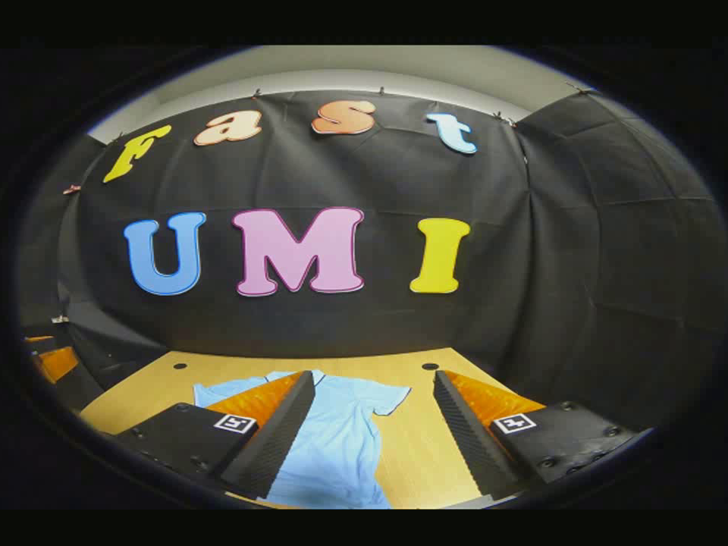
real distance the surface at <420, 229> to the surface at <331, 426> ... 65.2 cm
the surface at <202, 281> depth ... 59.4 cm
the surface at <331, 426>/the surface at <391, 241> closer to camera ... the surface at <331, 426>
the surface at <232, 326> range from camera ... 65.1 cm
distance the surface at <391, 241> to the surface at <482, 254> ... 34.5 cm
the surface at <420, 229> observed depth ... 68.1 cm
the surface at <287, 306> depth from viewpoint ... 66.6 cm
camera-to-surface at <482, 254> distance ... 73.7 cm
